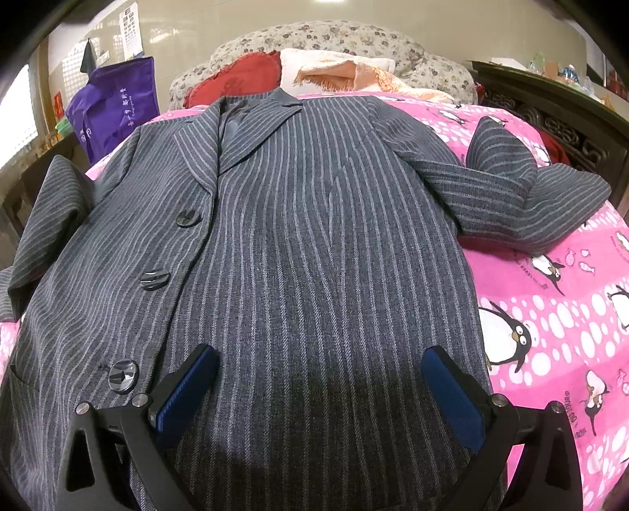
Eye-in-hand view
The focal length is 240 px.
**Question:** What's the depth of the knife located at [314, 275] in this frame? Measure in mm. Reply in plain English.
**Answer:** The camera can't see the knife from here.

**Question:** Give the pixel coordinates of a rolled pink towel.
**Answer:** I can't find the rolled pink towel in this picture.

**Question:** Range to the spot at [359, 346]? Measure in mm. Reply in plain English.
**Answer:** Depth: 107 millimeters.

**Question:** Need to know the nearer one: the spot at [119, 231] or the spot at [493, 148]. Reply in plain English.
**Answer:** The spot at [493, 148], by the look of it.

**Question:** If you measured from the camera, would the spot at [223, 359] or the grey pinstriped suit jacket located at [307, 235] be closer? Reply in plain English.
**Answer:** The spot at [223, 359] is in front.

